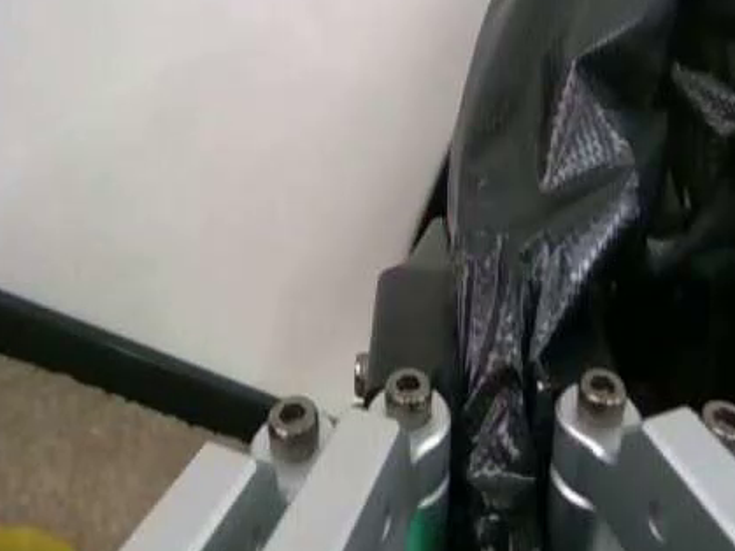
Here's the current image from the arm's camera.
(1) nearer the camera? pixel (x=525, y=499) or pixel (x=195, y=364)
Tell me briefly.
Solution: In the depth comparison of pixel (x=525, y=499) and pixel (x=195, y=364), the closer one is pixel (x=525, y=499).
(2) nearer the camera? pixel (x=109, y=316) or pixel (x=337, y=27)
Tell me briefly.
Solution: In the depth comparison of pixel (x=109, y=316) and pixel (x=337, y=27), the closer one is pixel (x=337, y=27).
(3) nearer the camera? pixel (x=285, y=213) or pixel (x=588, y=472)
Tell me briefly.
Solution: In the depth comparison of pixel (x=285, y=213) and pixel (x=588, y=472), the closer one is pixel (x=588, y=472).
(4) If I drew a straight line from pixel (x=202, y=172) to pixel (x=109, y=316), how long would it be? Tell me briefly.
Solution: Going straight from pixel (x=202, y=172) to pixel (x=109, y=316) covers 6 inches.
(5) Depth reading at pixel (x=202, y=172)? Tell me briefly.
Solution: The camera is separated from pixel (x=202, y=172) by 17 inches.
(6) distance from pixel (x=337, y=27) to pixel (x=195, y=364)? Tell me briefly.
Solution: Taking depth into account, pixel (x=337, y=27) and pixel (x=195, y=364) are 11 inches apart.
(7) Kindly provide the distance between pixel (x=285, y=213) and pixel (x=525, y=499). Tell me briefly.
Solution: A straight line from pixel (x=285, y=213) to pixel (x=525, y=499) would be 15 inches long.
